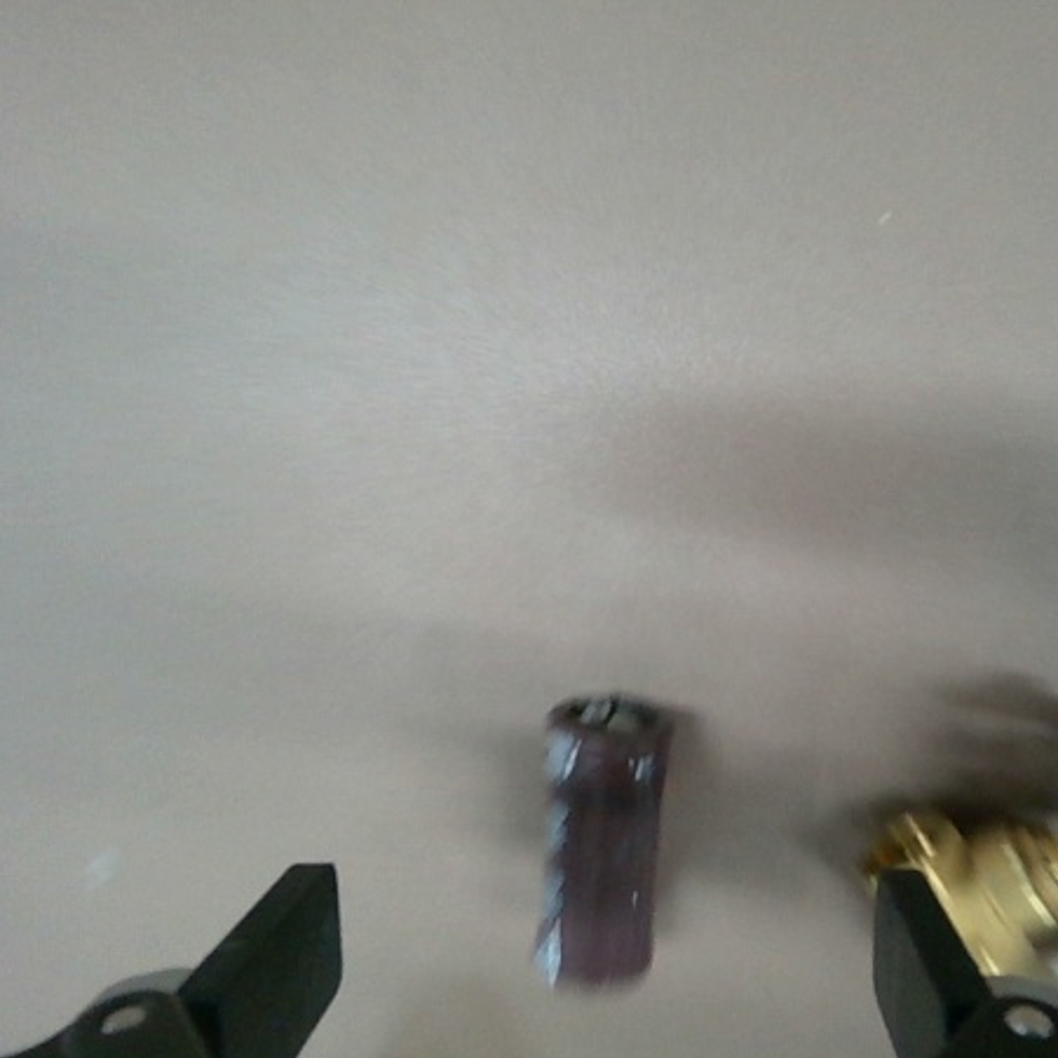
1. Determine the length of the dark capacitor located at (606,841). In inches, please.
2.6 inches
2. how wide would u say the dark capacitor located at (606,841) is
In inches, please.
1.0 inches
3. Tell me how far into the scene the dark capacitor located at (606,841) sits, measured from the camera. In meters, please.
0.203 meters
